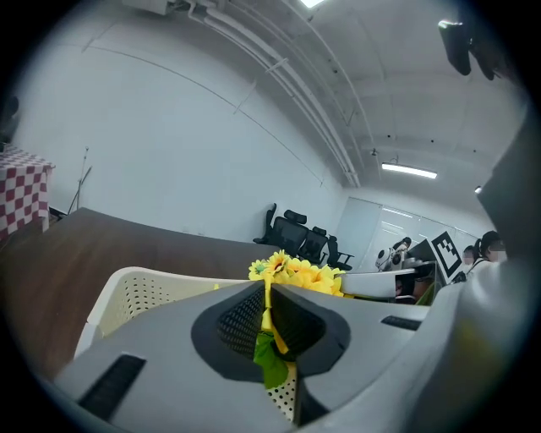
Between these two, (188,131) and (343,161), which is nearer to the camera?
(188,131)

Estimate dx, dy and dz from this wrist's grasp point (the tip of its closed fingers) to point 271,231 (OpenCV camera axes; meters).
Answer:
(0.011, 0.156, 1.701)

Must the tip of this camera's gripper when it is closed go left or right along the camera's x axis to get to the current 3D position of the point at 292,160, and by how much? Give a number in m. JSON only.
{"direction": "right", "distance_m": 0.401}

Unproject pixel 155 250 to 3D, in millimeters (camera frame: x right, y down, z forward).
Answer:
(-378, 113, 331)

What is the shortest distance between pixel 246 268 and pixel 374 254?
3.63 m

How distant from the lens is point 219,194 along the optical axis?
1.62m

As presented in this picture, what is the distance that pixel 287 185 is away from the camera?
7.500 ft

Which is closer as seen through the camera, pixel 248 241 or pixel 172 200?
pixel 172 200

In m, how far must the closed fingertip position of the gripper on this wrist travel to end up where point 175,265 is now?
0.38

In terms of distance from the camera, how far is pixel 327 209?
3.38 metres

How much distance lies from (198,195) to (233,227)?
68.6 cm

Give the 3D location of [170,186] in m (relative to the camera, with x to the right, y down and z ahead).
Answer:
(-1.153, -0.349, 1.232)

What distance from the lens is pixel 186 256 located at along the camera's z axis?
1.292 ft

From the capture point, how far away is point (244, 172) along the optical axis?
1.74 meters

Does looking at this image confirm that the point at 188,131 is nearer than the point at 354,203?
Yes

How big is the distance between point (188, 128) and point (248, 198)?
3.971ft

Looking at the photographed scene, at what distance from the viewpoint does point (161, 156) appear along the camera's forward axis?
42.41 inches

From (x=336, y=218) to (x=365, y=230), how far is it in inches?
35.76

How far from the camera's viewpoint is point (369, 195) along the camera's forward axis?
3.10 m

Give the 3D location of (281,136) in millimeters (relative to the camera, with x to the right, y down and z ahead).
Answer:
(191, -1335, 1916)

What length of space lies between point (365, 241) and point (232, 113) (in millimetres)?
3978

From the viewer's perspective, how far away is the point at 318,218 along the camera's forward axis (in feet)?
10.45

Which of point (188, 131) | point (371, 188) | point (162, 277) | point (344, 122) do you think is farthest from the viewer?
point (371, 188)

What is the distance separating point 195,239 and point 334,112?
3.38 meters

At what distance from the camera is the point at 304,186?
257.6 centimetres

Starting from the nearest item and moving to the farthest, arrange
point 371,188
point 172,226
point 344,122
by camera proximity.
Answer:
point 172,226 < point 344,122 < point 371,188

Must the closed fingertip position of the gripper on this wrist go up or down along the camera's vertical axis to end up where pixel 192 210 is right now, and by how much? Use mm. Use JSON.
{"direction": "up", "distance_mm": 136}
